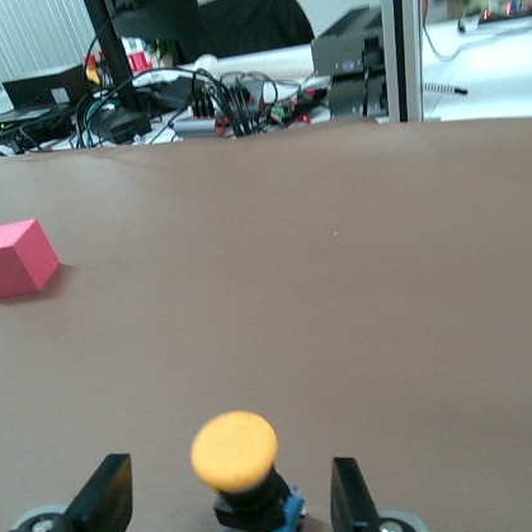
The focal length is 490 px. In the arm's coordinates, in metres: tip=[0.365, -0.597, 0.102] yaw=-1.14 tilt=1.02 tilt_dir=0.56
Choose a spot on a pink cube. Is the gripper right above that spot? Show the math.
Pink cube: at (13, 259)
Going straight down, the gripper lands: below the image
Offset right in the image ≈ -0.259 m
Offset up in the image ≈ 0.340 m
Image right, in the arm's axes = (cos(yaw), sin(yaw)) = (cos(-1.14), sin(-1.14)) = (0.418, -0.909)
Image up, in the arm's axes = (-sin(yaw), cos(yaw)) = (0.909, 0.418)
Move = offset right · image right + offset up · image up = -0.259 · (0.418, -0.909) + 0.340 · (0.909, 0.418) = (0.201, 0.378) m
Target = tip + move = (0.365, -0.597) + (0.201, 0.378) = (0.566, -0.219) m
Length of the move = √(0.201² + 0.378²) = 0.428 m
Lined up (within 0.02 m)? 0.428 ≥ 0.02, so no
